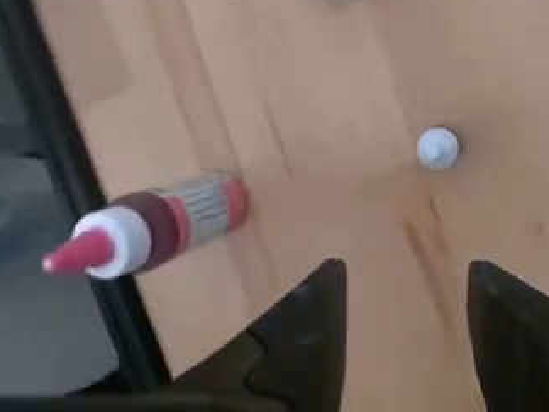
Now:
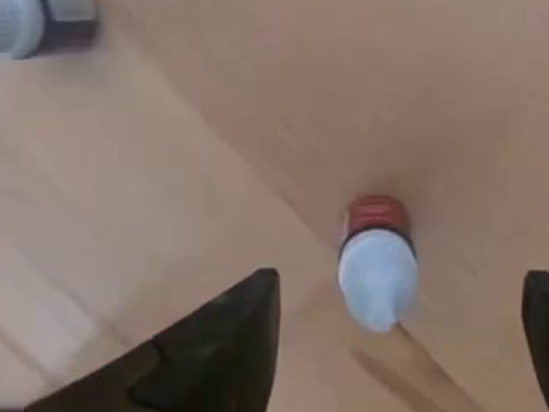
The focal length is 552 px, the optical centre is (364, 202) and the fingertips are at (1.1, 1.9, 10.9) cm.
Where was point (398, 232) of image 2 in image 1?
[456, 135]
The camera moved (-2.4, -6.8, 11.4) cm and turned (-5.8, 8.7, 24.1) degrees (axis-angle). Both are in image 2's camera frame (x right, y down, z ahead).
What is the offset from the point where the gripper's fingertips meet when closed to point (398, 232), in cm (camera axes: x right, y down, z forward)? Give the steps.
In image 1: (456, 135)
Lens distortion: small
With the camera's turn undone = (456, 135) rotated by (5.8, -8.7, -24.1) degrees = (327, 65)
Shift in y = 65 − 232 = -167 px
Pixels from centre = 65 − 202 = -137 px
Depth = (focal length × move down − pixels from centre × move ahead) / shift = (552 × (-6.8) − (-137) × 11.4) / (-167) = (-3753.6 − (-1561.8)) / (-167) = -2191.8 / (-167) = 13.1 cm
Right of the camera = (x − centre x) × depth / focal length = (398 − 364) × 13.1 / 552 = 0.8 cm
Down from the camera = (y − centre y) × depth / focal length = (232 − 202) × 13.1 / 552 = 0.7 cm
Offset = (right, down, depth) − fingertips = (0.8, 0.7, 13.1) − (1.1, 1.9, 10.9) = (-0.3, -1.2, 2.2) cm
Between the fingers? no
